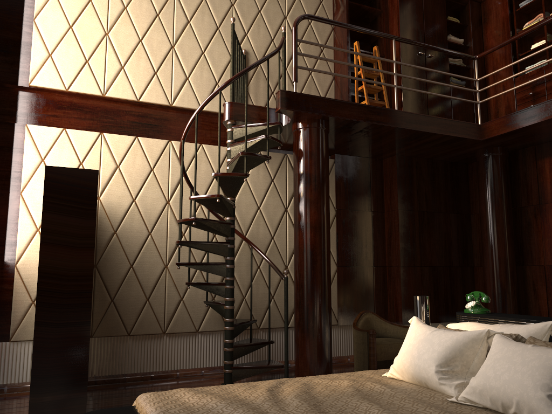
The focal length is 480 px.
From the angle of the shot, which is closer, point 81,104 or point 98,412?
point 98,412

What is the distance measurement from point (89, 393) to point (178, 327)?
35.8 inches

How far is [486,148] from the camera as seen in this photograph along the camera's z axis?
4.99 m

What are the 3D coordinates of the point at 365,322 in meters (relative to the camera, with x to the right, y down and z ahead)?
(0.85, 1.10, 4.55)

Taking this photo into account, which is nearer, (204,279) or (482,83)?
(204,279)

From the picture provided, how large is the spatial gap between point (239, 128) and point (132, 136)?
3.32ft

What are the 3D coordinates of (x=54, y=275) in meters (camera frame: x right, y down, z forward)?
(-1.31, 0.41, 2.83)

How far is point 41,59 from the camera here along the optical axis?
410cm

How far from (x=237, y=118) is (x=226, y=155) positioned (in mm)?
668

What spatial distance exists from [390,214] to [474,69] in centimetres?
205

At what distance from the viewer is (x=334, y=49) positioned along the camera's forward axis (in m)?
4.17

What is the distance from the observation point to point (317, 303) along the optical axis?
3844 mm

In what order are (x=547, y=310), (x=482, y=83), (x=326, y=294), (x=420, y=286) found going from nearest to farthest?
(x=326, y=294)
(x=547, y=310)
(x=420, y=286)
(x=482, y=83)

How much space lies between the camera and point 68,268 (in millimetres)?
2870

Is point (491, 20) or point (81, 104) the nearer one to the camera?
point (81, 104)

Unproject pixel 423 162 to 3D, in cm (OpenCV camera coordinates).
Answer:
(167, -50, 541)

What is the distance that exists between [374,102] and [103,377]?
11.8 feet

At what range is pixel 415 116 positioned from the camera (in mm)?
4396

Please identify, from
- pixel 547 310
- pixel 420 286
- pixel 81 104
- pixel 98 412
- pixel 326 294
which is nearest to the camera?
pixel 98 412

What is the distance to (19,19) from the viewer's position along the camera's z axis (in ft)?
13.4

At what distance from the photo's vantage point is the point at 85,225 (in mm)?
2942

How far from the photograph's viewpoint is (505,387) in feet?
5.62

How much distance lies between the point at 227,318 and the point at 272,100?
2319 millimetres
